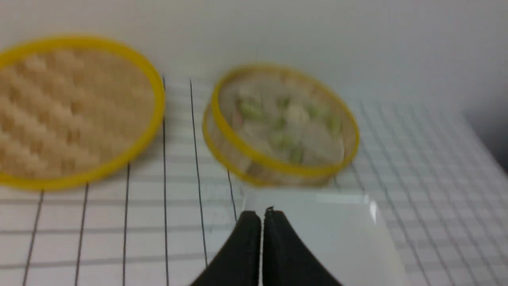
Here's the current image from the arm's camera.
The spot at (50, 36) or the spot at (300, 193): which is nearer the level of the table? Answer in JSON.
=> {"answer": "spot at (300, 193)"}
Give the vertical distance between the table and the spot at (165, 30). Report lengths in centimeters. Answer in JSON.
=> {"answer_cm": 9.3}
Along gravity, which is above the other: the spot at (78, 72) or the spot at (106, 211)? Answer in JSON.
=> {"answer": "spot at (78, 72)"}
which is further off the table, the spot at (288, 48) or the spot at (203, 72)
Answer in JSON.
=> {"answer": "spot at (288, 48)"}
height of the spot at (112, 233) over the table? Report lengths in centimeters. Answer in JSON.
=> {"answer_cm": 0.0}
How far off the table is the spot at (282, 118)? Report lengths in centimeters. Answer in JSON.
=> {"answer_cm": 3.7}
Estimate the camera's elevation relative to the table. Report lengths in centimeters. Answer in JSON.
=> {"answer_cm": 41.8}
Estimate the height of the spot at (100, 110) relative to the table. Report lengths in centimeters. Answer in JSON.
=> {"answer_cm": 3.1}
